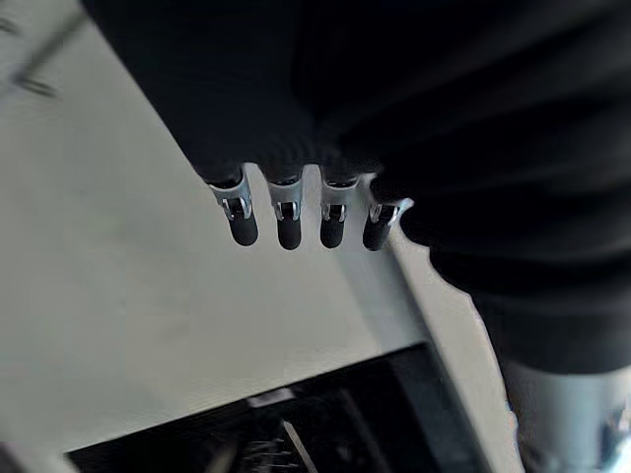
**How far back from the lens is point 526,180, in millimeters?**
48 mm

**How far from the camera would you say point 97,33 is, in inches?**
9.2 in

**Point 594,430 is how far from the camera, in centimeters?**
9.2 cm

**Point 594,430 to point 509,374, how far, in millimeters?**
39 mm

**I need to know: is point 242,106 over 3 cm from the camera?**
yes

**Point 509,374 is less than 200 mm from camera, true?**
yes

